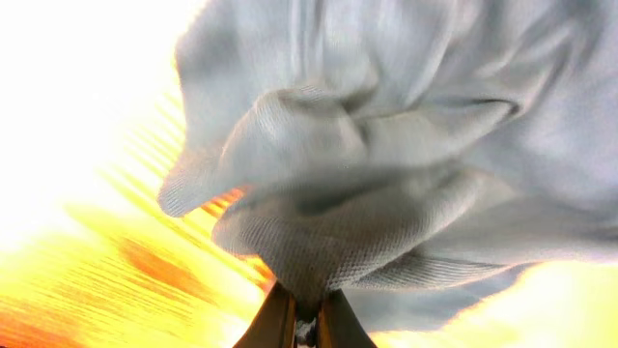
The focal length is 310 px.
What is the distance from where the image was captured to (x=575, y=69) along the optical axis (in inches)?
8.47

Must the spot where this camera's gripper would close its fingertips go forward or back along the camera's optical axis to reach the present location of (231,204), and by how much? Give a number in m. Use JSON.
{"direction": "forward", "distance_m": 0.099}

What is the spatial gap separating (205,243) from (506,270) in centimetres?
24.4

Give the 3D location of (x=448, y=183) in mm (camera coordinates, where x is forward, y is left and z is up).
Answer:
(222, -99, -6)

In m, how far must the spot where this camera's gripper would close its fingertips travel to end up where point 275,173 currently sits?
0.10

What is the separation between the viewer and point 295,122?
0.18m

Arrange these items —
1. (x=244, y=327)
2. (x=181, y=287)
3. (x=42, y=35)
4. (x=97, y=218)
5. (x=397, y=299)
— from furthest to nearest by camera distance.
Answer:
(x=397, y=299) > (x=244, y=327) > (x=181, y=287) > (x=97, y=218) > (x=42, y=35)

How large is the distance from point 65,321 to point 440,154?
26.2cm

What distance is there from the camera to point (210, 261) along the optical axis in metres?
0.20

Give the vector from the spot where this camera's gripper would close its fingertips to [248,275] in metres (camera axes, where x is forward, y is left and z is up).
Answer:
(0.116, 0.040, -0.034)

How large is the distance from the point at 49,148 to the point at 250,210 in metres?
0.11

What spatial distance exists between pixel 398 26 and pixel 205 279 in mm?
200

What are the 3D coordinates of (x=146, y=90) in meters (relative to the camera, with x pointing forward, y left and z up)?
(0.166, 0.087, 0.045)

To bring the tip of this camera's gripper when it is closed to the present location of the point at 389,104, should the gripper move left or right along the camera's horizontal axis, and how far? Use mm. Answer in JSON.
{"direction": "right", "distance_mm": 53}

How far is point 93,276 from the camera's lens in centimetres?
18.6

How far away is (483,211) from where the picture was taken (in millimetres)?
242

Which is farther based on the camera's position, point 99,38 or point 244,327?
point 244,327

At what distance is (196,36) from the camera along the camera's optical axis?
165mm

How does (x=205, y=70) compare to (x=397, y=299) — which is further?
(x=397, y=299)

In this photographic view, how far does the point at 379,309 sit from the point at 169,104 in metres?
0.22

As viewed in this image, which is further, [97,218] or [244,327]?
[244,327]

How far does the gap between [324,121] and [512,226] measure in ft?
0.59

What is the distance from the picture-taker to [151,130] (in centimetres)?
17.1

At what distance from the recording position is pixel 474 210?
0.24 m

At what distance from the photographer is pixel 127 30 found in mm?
156

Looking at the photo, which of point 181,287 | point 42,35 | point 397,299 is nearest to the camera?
point 42,35

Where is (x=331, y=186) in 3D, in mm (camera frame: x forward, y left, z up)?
(201, -14, -7)
